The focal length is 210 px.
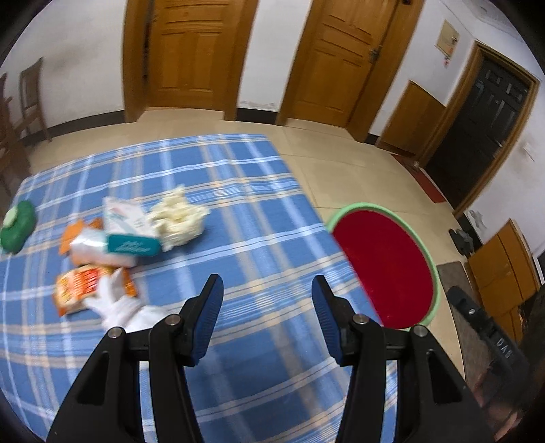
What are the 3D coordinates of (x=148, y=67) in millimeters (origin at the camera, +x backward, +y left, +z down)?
(-1243, 1101, -1422)

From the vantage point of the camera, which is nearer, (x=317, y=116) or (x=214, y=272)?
(x=214, y=272)

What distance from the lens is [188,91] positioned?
1.502 metres

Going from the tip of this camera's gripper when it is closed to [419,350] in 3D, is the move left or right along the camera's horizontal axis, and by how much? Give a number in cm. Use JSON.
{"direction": "right", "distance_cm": 5.6}

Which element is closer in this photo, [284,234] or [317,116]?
[284,234]

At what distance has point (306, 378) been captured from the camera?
0.501ft

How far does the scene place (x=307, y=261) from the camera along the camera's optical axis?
23.4 cm

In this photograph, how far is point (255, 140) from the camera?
0.381m

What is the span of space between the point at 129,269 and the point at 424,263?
472 mm

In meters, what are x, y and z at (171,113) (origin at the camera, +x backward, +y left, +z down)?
(-1.535, 0.878, -1.002)

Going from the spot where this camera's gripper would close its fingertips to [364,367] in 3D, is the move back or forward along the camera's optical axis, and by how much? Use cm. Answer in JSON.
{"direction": "back", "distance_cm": 7.8}

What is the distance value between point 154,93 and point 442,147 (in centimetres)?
326.5

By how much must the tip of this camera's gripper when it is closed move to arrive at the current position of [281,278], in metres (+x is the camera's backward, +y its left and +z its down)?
(-0.084, -0.012, 0.020)

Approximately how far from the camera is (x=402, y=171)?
182.0 centimetres

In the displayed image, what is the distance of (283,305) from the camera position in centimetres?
19.7

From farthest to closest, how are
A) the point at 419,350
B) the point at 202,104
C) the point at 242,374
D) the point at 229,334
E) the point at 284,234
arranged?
the point at 202,104 > the point at 284,234 > the point at 229,334 > the point at 242,374 > the point at 419,350

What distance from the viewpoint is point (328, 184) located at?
131.0 centimetres

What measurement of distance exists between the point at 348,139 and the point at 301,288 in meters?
2.094

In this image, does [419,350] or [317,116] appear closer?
[419,350]

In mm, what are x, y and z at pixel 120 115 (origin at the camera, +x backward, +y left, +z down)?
(-1284, 1291, -951)

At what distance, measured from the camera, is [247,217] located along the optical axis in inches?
10.11

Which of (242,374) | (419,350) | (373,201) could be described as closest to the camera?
(419,350)

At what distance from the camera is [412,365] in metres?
0.050

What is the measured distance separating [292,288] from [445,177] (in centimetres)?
275.2

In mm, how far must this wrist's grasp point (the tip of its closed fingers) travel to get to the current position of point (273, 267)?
91

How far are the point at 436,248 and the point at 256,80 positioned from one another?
6.148 ft

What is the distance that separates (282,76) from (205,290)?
1.741 metres
